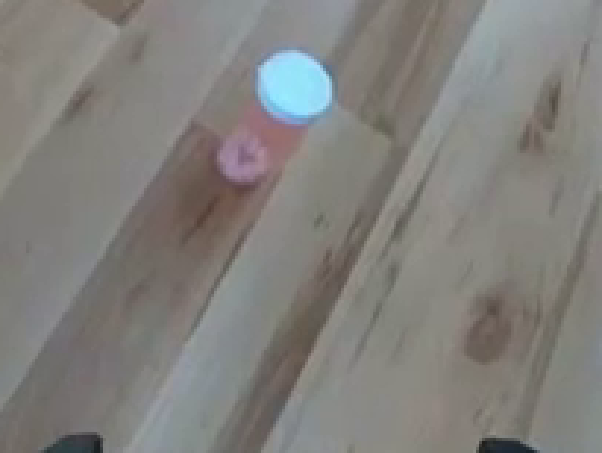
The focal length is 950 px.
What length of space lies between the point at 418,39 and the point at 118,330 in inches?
8.21

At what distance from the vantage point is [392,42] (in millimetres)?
452

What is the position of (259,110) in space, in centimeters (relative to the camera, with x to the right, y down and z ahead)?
(-1.6, -4.1, 34.6)

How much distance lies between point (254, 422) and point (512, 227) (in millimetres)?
157

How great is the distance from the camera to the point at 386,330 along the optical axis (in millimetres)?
386

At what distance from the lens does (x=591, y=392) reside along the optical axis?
0.413m

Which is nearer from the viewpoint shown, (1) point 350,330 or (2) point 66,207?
(2) point 66,207

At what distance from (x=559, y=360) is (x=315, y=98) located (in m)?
0.163

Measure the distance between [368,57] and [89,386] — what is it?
0.202 meters

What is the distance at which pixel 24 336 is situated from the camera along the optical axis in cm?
32.7

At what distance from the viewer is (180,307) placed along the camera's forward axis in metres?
0.355

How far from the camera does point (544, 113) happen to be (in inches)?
18.54

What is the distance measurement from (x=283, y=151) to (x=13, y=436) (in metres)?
0.147

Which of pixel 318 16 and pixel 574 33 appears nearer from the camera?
pixel 318 16

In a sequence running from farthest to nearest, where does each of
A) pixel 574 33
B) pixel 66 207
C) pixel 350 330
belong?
pixel 574 33 > pixel 350 330 > pixel 66 207

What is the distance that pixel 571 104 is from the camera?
48.1 centimetres

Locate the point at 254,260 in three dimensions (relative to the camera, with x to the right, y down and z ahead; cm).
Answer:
(-1.9, 1.4, 37.6)

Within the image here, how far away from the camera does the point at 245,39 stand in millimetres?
419

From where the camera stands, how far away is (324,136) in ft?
1.360

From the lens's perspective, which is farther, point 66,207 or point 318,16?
point 318,16

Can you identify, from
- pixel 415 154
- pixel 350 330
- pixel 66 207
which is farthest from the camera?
pixel 415 154

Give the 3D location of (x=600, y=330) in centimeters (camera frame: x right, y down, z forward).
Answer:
(13.1, 4.7, 42.9)

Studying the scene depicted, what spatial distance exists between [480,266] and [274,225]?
9.5cm
